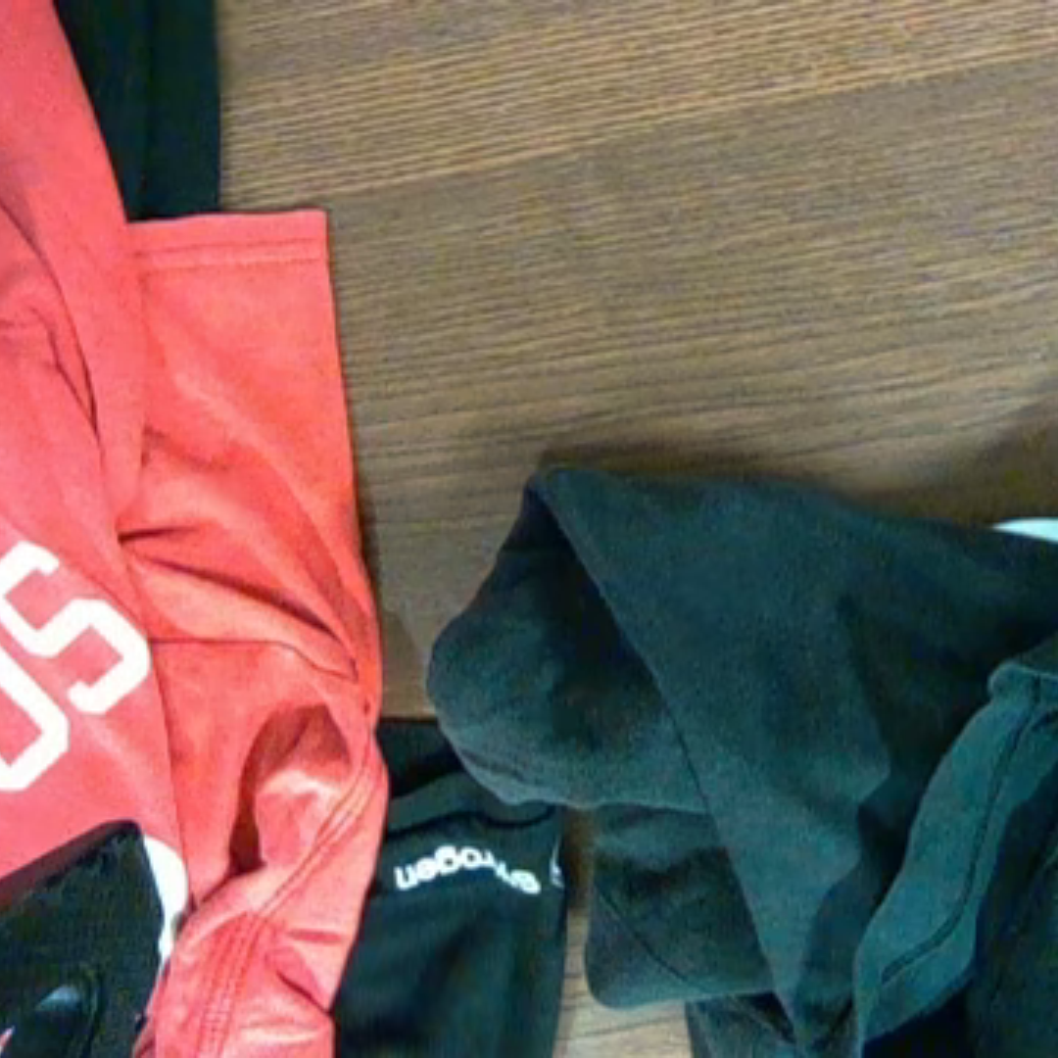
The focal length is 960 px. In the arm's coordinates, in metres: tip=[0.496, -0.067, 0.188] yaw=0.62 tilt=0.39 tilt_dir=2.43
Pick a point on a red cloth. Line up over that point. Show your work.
Red cloth: at (30, 645)
Where the gripper would land: (677, 619)
Gap right in the picture ≈ -0.188 m
Gap up in the picture ≈ -0.015 m
Picture right, in the arm's axes = (cos(yaw), sin(yaw)) = (cos(0.62), sin(0.62)) = (0.814, 0.581)
Picture up, in the arm's axes = (-sin(yaw), cos(yaw)) = (-0.581, 0.814)
Move = gap right × picture right + gap up × picture up = -0.188 × (0.814, 0.581) + (-0.015) × (-0.581, 0.814) = (-0.144, -0.121) m
Goal = tip + move = (0.496, -0.067) + (-0.144, -0.121) = (0.352, -0.188) m
Length of the move = √((-0.144)² + (-0.121)²) = 0.188 m
Lined up before moving (within 0.02 m)? 0.188 ≥ 0.02, so no
